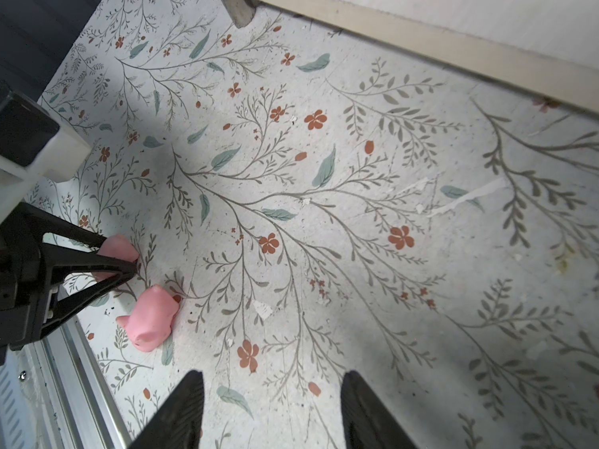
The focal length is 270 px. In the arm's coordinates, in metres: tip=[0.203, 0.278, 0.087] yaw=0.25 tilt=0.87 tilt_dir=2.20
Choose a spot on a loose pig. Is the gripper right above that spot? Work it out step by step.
Loose pig: pixel (152, 318)
Spot straight below the gripper: (323, 359)
Gap right in the picture ≈ -0.120 m
Gap up in the picture ≈ 0.026 m
Picture right, in the arm's axes = (cos(yaw), sin(yaw)) = (cos(0.25), sin(0.25)) = (0.969, 0.247)
Picture up, in the arm's axes = (-sin(yaw), cos(yaw)) = (-0.247, 0.969)
Move = gap right * picture right + gap up * picture up = -0.120 * (0.969, 0.247) + 0.026 * (-0.247, 0.969) = (-0.123, -0.004) m
New position = tip + move = (0.203, 0.278) + (-0.123, -0.004) = (0.080, 0.274) m
Length of the move = sqrt((-0.123)^2 + (-0.004)^2) = 0.123 m
Lined up (within 0.02 m)? 0.123 >= 0.02, so no
